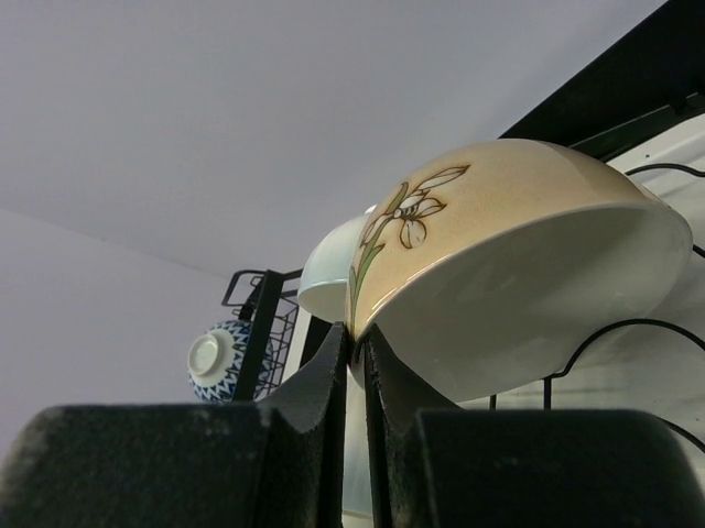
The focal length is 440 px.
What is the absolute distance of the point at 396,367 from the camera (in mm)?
100

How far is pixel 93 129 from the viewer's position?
1.515 feet

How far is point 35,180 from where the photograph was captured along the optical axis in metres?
0.617

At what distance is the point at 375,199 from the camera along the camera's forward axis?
0.486m

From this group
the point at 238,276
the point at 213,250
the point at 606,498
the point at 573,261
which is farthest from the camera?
the point at 213,250

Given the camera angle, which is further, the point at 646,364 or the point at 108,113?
the point at 108,113

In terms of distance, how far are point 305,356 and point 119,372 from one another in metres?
0.492

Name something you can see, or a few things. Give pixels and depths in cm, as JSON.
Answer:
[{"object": "tan flowered bowl", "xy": [501, 220], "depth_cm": 10.5}]

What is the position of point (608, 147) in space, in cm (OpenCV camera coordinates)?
(11.5, -5.7, 19.9)

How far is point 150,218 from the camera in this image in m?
0.662

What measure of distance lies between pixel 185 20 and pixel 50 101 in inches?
8.77

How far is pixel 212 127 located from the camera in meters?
0.420

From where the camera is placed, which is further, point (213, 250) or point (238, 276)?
point (213, 250)

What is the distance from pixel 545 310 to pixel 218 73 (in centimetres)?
31.2

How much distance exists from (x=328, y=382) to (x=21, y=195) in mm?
806

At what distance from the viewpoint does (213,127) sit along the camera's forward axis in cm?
42.0

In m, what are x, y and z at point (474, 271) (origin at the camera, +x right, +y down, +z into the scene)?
(0.048, 0.000, 0.183)

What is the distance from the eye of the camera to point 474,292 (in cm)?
18.8
